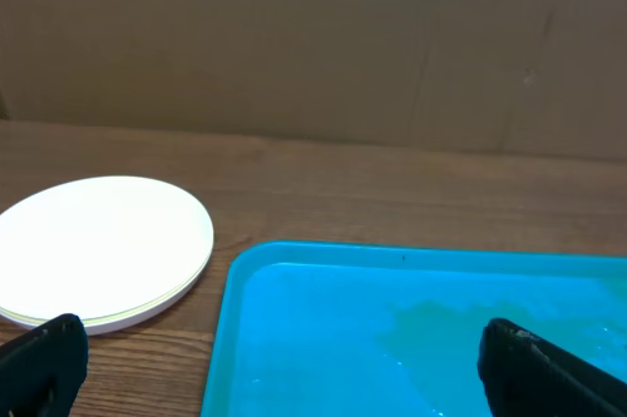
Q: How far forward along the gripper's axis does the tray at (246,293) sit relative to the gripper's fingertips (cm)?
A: 19.0 cm.
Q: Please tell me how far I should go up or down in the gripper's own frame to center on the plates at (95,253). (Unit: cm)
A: Down by 13.7 cm.
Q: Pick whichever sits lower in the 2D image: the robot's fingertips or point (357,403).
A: Point (357,403).
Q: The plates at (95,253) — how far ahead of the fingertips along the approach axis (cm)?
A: 23.1 cm.
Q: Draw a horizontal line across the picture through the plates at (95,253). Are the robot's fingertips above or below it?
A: Below.
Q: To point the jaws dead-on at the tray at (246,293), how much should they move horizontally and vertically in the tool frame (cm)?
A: Left by 3.0 cm; down by 14.7 cm.
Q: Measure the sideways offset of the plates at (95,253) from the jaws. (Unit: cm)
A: Left by 16.8 cm.
